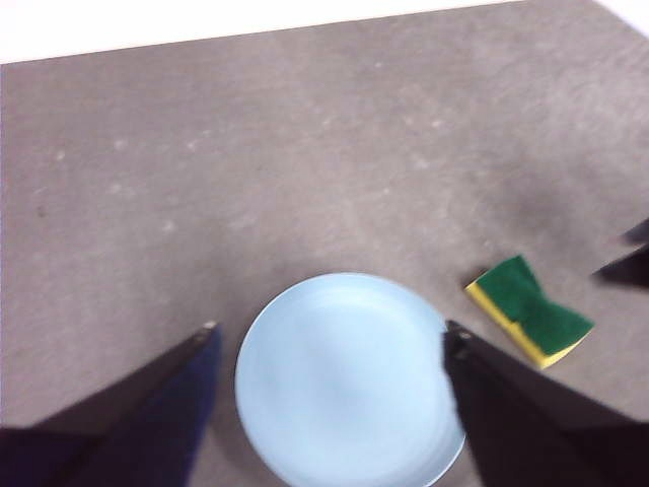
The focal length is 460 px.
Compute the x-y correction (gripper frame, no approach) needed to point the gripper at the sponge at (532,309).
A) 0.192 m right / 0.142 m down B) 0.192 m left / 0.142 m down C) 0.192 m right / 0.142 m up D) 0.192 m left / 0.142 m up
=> A)
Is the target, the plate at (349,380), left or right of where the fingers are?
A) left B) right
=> B)
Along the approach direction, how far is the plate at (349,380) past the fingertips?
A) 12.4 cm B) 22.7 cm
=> B)
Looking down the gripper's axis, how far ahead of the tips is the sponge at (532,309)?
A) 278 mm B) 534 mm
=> A)
